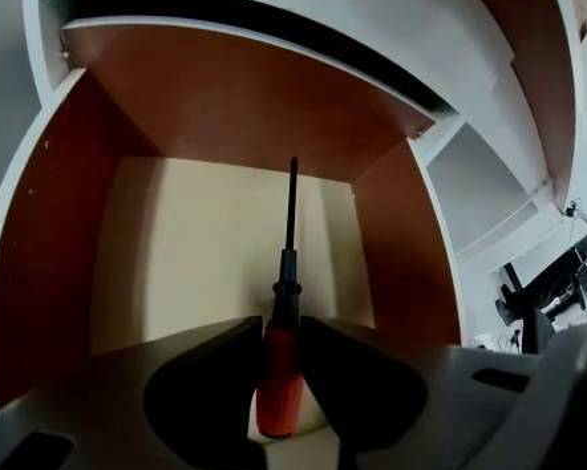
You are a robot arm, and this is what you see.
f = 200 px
point (384, 219) camera range: 20.3 cm
point (130, 341) camera range: 12.2 cm
the open drawer near (183, 266) camera range: 15.5 cm
the screwdriver near (278, 365) camera range: 9.5 cm
